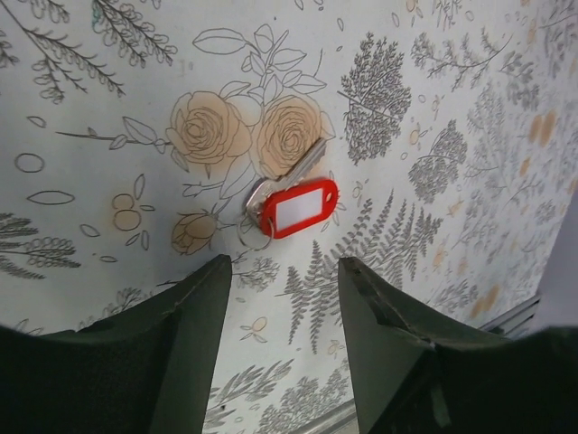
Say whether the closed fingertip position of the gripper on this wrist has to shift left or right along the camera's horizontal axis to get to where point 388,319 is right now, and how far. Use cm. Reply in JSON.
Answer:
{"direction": "right", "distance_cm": 2.7}

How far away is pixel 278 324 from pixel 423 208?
0.14 m

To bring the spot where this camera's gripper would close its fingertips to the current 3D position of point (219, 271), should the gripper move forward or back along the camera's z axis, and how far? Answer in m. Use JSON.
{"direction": "back", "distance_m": 0.020}

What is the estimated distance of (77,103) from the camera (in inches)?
3.93

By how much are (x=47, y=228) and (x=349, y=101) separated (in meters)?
0.14

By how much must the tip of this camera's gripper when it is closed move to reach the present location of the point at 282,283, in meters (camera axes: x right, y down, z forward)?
(-0.001, 0.013, 0.029)

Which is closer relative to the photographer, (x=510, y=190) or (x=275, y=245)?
(x=275, y=245)

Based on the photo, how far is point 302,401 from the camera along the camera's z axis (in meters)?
0.22

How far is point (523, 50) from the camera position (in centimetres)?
27.9

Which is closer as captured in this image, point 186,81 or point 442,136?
point 186,81

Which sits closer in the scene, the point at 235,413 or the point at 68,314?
the point at 68,314

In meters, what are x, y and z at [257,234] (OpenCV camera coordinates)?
(-0.015, 0.006, 0.158)

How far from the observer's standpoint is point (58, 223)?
0.347ft

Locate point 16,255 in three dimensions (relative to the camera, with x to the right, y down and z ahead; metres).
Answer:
(-0.080, 0.010, 0.101)

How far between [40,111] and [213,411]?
151 millimetres

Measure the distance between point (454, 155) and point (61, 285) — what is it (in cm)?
25.1

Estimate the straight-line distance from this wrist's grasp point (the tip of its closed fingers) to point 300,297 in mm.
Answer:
48

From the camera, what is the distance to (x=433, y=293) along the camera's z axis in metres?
0.31

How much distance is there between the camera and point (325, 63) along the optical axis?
154mm

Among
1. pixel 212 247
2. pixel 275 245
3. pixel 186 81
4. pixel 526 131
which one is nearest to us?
pixel 186 81

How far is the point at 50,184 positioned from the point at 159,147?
34mm

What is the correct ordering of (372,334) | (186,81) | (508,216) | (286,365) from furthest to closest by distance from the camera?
(508,216) > (286,365) > (186,81) > (372,334)

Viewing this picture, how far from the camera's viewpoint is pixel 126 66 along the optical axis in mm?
105

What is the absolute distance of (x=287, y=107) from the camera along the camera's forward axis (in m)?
0.15

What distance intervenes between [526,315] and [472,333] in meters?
0.66

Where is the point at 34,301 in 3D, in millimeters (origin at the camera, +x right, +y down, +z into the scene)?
(-80, 25, 108)

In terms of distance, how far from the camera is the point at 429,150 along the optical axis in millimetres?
232
